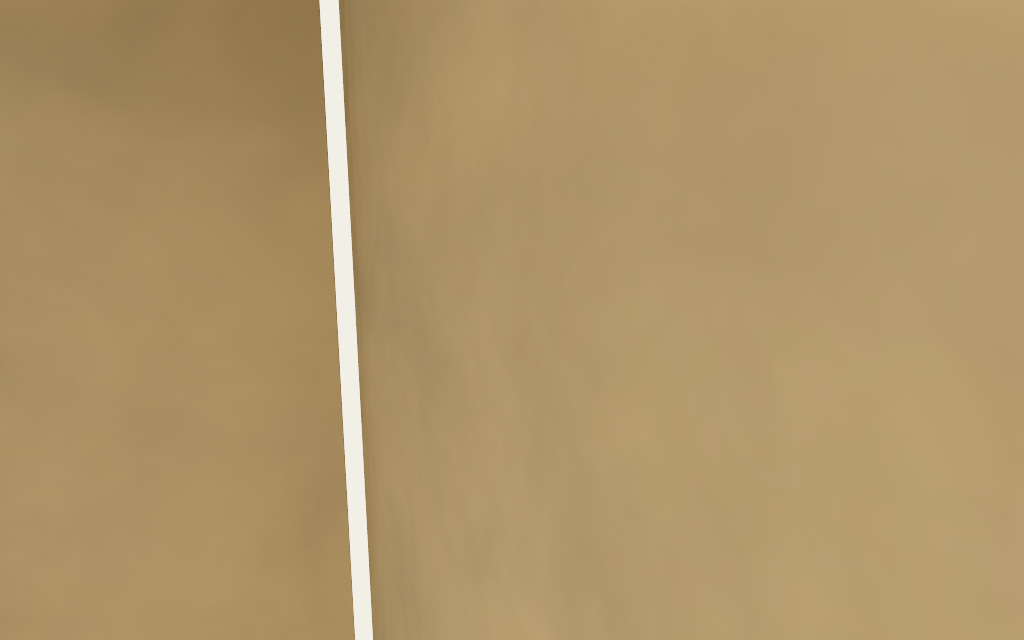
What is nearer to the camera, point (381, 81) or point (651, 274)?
point (651, 274)

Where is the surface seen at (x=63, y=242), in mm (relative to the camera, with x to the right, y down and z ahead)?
(-770, -133, 1207)

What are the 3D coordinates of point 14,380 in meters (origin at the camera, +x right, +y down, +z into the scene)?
(-0.842, 0.102, 1.191)

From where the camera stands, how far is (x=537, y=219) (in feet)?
2.052

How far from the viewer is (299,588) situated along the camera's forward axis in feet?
4.578

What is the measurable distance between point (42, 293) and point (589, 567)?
3.589 feet

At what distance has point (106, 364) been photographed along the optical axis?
1242 mm

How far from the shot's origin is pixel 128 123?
1234 millimetres

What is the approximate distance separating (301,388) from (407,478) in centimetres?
35.5

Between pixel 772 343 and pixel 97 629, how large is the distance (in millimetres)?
1366

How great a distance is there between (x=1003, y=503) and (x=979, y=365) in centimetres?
5.2

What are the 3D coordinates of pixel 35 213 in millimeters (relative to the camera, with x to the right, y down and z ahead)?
(-805, -180, 1189)

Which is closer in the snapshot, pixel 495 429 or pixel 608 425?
pixel 608 425

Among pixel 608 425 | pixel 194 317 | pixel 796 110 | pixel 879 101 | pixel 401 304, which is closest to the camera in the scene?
pixel 879 101

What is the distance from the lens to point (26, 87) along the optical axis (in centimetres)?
117.3

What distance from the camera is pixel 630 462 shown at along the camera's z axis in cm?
50.7

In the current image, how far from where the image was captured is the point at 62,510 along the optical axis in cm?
122.9

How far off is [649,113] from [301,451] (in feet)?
3.684

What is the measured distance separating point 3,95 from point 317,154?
0.507 metres

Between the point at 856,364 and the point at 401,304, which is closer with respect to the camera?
the point at 856,364

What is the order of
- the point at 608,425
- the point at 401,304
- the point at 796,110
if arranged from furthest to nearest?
1. the point at 401,304
2. the point at 608,425
3. the point at 796,110

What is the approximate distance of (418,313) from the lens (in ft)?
3.337

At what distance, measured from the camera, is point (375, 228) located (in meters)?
1.248
